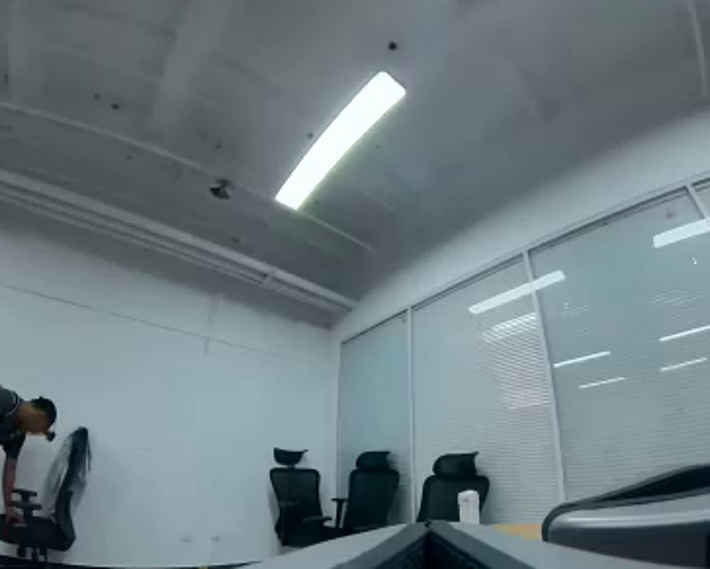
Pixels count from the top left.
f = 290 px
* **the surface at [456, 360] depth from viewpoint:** 184 cm
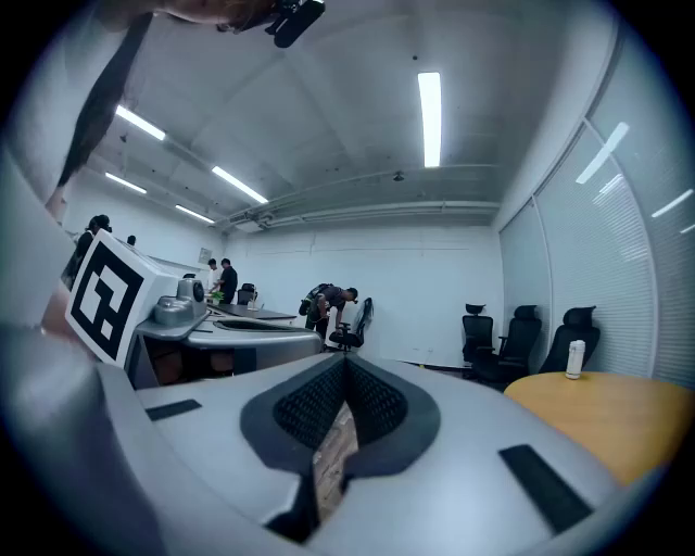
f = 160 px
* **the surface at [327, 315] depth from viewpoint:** 250 cm
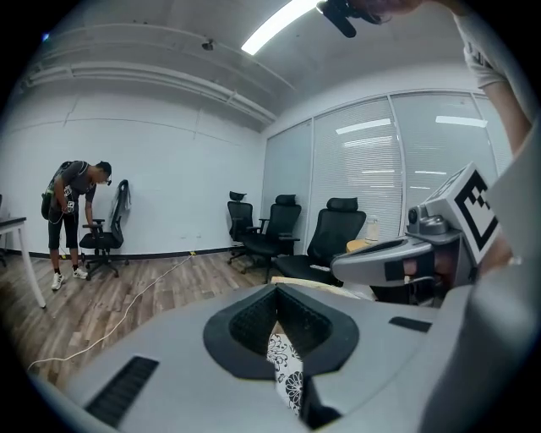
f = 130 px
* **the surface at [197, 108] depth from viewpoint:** 154 cm
